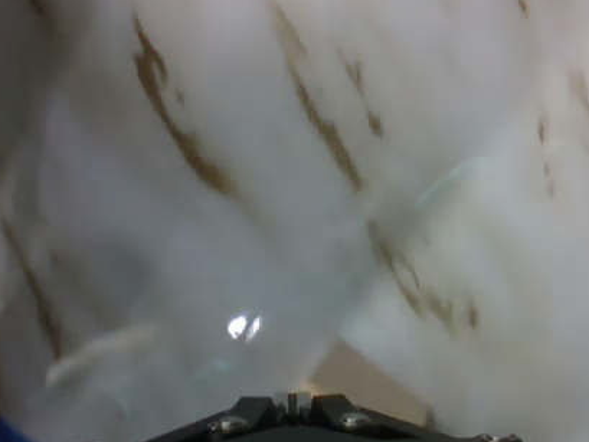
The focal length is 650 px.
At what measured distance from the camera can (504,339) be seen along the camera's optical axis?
0.30m

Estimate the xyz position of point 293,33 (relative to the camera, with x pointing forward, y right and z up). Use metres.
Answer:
(0.313, -0.001, 0.090)

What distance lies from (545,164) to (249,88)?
0.14 metres

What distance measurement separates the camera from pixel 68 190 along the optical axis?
14.73 inches

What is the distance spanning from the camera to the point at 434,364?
313 millimetres

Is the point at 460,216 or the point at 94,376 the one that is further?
the point at 94,376

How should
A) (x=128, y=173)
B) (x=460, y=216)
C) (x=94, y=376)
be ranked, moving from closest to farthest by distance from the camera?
(x=460, y=216)
(x=128, y=173)
(x=94, y=376)

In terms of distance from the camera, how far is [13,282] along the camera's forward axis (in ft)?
1.31

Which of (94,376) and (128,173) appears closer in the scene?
(128,173)

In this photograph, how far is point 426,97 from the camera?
295mm

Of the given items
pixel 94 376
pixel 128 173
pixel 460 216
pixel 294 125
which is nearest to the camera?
pixel 460 216

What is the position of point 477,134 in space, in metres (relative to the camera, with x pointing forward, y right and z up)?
(0.290, 0.082, 0.039)

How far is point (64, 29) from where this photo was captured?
0.36 m

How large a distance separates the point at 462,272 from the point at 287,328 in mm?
96

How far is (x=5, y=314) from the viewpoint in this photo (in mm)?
406

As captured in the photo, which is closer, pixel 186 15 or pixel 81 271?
pixel 186 15

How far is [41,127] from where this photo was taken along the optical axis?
14.72 inches

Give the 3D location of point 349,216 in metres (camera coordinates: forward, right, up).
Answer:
(0.317, 0.027, 0.002)

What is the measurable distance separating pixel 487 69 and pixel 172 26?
0.16m

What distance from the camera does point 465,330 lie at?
1.001ft

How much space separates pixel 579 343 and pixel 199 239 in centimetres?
19.3

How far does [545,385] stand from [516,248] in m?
0.07
